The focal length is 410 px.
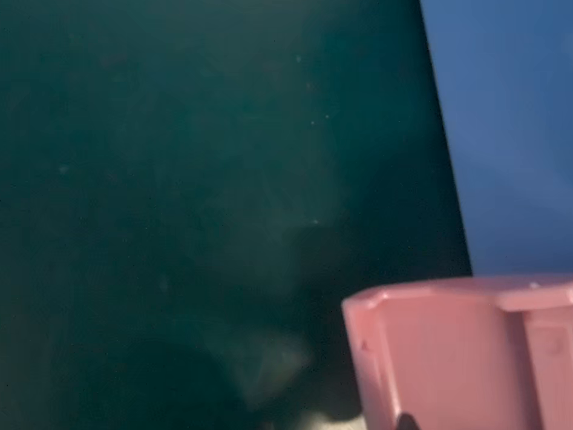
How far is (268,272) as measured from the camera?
109 mm

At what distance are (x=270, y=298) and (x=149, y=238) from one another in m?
0.033

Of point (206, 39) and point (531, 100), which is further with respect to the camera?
point (206, 39)

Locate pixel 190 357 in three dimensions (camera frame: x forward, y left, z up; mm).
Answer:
(105, 23, -32)

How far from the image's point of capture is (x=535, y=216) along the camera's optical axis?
0.291 feet

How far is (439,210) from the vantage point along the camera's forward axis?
11.9 cm

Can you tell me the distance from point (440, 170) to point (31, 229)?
0.349ft

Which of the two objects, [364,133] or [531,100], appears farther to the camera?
[364,133]

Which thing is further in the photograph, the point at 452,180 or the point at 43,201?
the point at 452,180

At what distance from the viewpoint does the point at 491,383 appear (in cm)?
8.4

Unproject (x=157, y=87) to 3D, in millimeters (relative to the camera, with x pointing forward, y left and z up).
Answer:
(102, 31, 29)

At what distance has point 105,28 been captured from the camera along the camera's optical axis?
0.099 m

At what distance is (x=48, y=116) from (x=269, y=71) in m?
0.052

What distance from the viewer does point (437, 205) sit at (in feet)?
0.389

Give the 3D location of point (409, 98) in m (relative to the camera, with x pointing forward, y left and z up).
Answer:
(0.116, -0.037, 0.032)

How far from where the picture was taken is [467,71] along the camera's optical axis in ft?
0.324

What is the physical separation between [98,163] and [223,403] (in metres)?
0.062

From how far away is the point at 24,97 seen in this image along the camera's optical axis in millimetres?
97

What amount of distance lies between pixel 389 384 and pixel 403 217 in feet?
0.143

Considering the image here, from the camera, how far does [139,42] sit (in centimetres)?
10.1

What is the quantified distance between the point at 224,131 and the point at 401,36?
5.9 centimetres
